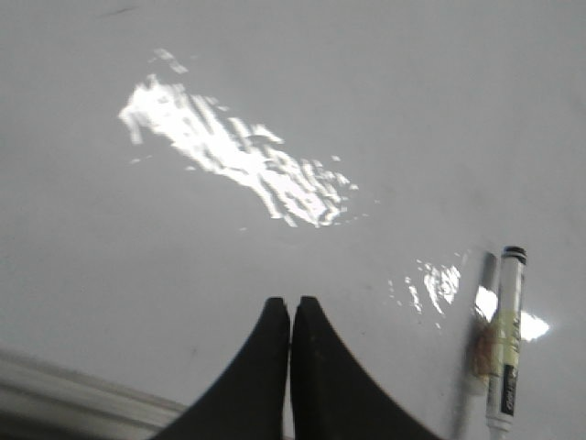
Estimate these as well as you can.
1. Is the surface at <233, 140> farther from the camera than the marker at <505, 345>?
No.
2. Is the surface at <579, 28> farther from the camera than the rail at <83, 404>?
Yes.
3. Is the surface at <384, 295> farther from the camera than the surface at <193, 351>?
Yes.
